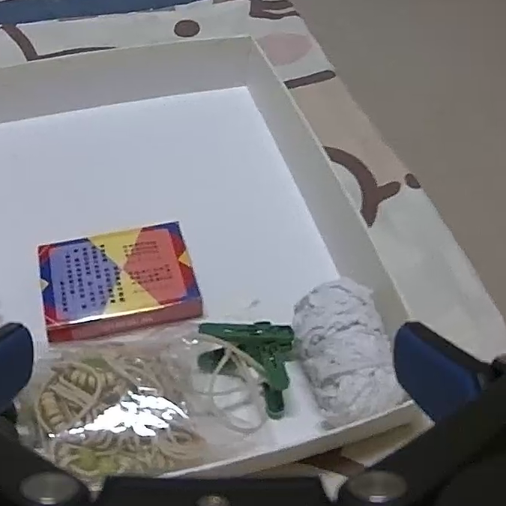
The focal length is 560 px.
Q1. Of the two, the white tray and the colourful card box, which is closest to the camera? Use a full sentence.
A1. The white tray and the colourful card box differ in depth, and the closer of them is the colourful card box.

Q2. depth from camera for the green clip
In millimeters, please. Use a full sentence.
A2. In camera coordinates, the green clip has a depth of 286 mm.

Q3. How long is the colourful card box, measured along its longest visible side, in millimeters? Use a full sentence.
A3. Lengthwise, the colourful card box comes in at around 90 mm.

